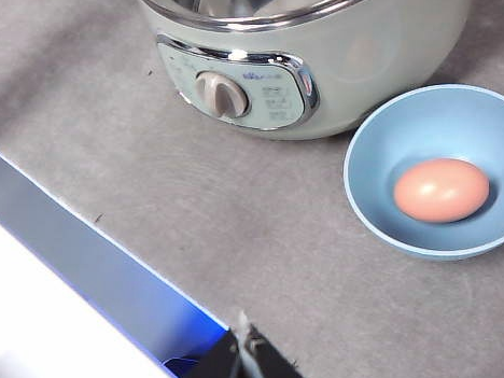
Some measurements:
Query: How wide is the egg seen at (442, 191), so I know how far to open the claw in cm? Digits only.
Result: 4.2
